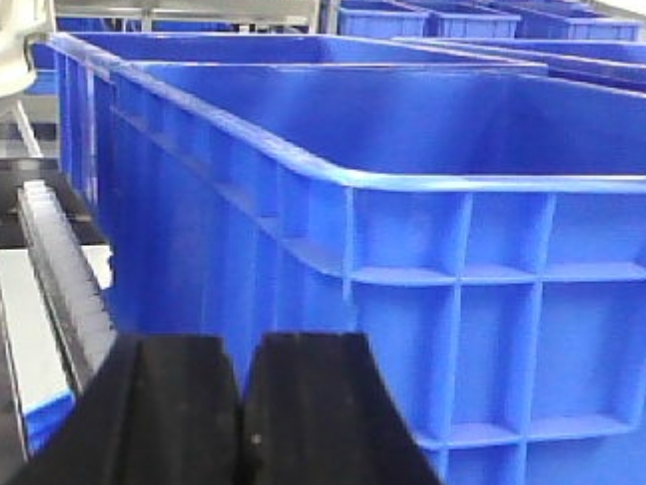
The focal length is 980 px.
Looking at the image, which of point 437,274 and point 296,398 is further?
point 437,274

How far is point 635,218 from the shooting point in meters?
0.312

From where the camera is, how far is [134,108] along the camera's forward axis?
51.1cm

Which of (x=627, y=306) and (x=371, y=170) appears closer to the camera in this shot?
(x=627, y=306)

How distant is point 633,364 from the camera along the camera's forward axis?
32.6 cm

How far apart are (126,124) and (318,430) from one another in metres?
0.456

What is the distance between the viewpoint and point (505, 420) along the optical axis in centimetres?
31.9

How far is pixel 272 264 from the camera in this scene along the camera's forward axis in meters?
0.337

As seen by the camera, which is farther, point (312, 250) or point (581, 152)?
point (581, 152)

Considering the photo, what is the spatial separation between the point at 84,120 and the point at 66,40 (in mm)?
85

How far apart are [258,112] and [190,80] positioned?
0.056 meters

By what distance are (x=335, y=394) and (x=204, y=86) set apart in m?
0.593

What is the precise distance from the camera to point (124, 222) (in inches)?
22.19

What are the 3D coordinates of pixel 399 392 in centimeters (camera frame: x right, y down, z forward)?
(2.2, 4.4, 30.8)

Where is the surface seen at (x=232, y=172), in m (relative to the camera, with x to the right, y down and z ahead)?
(-0.032, -0.025, 0.351)

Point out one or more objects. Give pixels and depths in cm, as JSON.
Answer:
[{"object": "big blue bin", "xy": [505, 284], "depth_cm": 30.3}]

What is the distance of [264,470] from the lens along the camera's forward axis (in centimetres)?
9.0

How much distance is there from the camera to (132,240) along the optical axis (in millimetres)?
548
